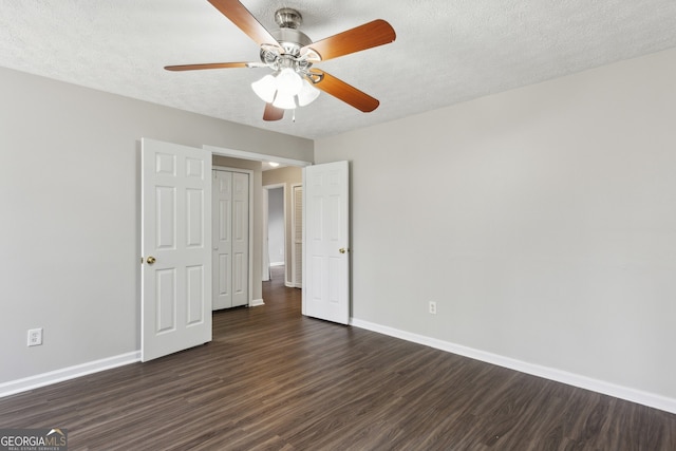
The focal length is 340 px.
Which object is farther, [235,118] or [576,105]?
[235,118]

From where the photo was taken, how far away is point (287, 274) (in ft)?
23.0

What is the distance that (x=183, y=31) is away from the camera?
208 cm

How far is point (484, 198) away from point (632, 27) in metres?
1.53

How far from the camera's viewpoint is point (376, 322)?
13.4ft

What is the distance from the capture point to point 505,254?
3080 millimetres

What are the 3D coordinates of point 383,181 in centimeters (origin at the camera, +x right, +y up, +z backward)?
(54, 52, -403)

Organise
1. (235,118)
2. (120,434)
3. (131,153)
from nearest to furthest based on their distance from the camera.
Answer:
(120,434) < (131,153) < (235,118)

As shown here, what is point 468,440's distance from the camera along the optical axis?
2.02 m

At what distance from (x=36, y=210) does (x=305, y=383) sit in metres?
2.53

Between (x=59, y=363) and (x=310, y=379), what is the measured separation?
6.69 ft

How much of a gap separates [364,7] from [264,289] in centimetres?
568

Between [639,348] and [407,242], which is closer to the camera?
[639,348]

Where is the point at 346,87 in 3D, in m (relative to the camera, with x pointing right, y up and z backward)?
(0.05, 0.81, -2.01)

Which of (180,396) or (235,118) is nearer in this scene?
(180,396)

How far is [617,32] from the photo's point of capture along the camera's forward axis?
6.93 feet

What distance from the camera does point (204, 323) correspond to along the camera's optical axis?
11.7 ft

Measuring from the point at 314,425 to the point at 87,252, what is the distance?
93.2 inches

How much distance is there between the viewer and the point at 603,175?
2582 millimetres

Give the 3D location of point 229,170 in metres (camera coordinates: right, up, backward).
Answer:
(-1.62, 0.82, -5.10)

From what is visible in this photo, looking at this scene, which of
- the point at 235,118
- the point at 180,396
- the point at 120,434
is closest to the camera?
the point at 120,434

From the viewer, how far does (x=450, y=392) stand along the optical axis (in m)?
2.60

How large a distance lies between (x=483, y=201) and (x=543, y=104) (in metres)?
0.93
